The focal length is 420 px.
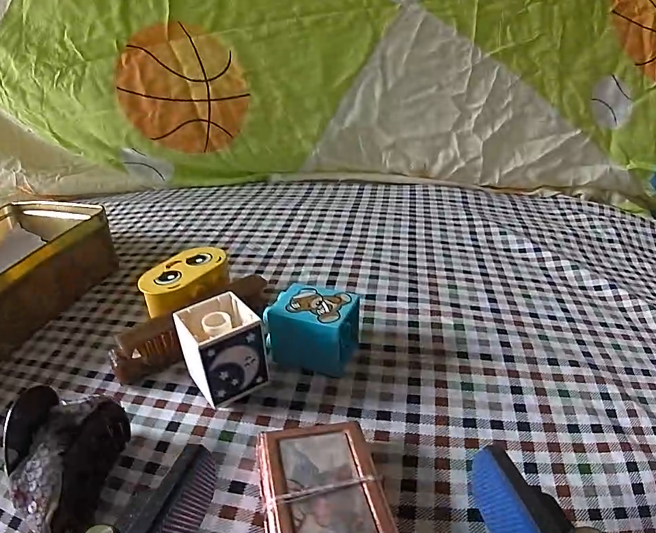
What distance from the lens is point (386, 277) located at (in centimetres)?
28.6

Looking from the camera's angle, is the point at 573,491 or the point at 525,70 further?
the point at 525,70

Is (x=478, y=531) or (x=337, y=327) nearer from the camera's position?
(x=478, y=531)

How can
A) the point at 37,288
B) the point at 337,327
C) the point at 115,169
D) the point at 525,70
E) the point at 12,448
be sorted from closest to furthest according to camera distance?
the point at 12,448 → the point at 337,327 → the point at 37,288 → the point at 525,70 → the point at 115,169

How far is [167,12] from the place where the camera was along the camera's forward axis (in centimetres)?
36.2

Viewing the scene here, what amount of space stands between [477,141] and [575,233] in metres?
0.14

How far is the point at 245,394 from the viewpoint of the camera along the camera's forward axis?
191 millimetres

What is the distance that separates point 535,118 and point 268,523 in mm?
455

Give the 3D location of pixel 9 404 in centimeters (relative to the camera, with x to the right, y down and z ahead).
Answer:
(-18.2, 6.8, 17.8)

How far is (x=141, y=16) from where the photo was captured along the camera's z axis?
363 millimetres

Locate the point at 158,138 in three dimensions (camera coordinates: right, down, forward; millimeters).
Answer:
(-189, -151, 434)

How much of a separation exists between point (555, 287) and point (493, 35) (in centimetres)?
27.4

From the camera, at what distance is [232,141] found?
0.44m

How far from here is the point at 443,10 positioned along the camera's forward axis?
1.186 ft

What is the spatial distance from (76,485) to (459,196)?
0.42m

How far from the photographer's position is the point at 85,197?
1.643ft

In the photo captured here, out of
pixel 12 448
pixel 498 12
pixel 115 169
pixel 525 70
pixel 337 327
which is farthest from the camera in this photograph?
pixel 115 169

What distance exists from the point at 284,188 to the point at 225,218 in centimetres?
9.6

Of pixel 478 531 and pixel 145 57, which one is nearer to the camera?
pixel 478 531

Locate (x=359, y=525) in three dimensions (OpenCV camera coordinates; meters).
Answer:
(0.010, 0.081, 0.115)

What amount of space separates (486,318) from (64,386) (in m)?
0.25

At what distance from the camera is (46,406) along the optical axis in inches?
5.46

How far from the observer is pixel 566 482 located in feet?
0.45
